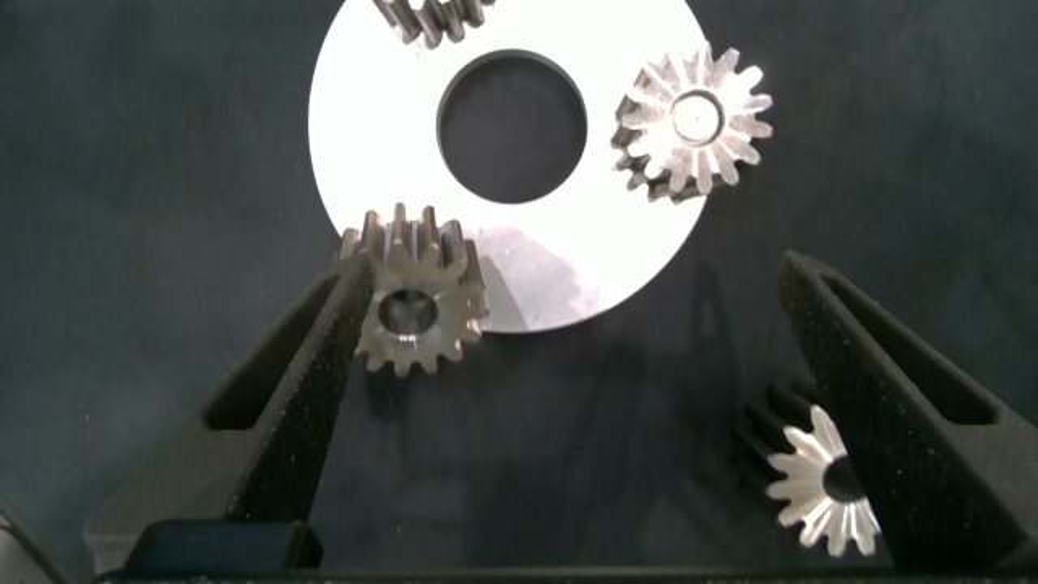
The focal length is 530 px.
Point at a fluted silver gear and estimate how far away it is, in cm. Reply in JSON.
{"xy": [694, 120], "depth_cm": 14.7}
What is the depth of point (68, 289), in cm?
19.3
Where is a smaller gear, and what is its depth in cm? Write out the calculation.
Pixel: (419, 309)
Endpoints: (401, 204), (430, 372)
Span in pixels = sqrt((430 - 401)^2 + (372 - 204)^2) = 170 px
Physical span: about 5.0 cm
Distance from the camera = focal length * physical span / span in pixels = 530 * 5.0 / 170 = 15.6 cm
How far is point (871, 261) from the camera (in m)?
0.183
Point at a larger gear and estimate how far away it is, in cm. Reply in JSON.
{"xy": [819, 477], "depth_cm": 16.2}
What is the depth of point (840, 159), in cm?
18.0
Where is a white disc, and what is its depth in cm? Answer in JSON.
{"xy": [373, 179], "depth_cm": 18.0}
